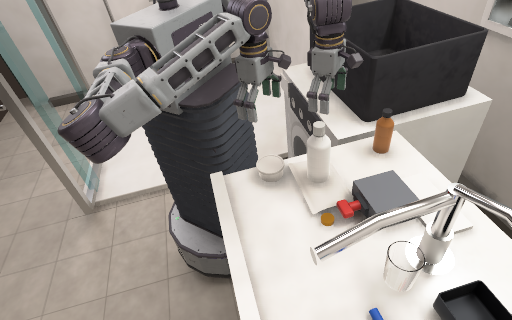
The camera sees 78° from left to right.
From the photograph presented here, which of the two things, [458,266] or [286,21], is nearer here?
[458,266]

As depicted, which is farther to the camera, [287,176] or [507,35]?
[507,35]

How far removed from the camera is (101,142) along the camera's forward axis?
0.610 metres

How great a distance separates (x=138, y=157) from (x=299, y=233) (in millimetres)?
1970

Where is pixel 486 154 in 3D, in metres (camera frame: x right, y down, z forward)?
(1.265, -0.030, 1.732)

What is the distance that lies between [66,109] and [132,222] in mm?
2001

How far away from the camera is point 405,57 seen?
1.024 meters

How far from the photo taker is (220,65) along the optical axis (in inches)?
47.29

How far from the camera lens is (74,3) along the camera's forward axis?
298.3 cm

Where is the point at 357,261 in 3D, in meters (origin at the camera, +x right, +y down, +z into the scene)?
(0.242, 0.242, 0.752)

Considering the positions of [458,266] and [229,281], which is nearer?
[458,266]

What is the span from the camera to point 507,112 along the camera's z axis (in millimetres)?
1548

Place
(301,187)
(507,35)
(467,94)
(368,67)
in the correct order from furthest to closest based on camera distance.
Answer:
1. (507,35)
2. (467,94)
3. (368,67)
4. (301,187)

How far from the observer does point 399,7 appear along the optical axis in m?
1.432

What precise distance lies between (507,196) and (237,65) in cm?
171.8

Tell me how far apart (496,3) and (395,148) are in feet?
3.301

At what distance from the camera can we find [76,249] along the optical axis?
1.944 meters

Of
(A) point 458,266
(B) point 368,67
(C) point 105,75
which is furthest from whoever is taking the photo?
(B) point 368,67

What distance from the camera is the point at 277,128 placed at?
8.408ft

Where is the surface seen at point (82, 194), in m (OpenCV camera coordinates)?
(-1.104, 0.220, 2.008)

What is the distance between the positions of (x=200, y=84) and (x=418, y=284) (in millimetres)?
893

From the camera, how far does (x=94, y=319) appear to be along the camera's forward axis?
1599mm

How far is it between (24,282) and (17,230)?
474 mm
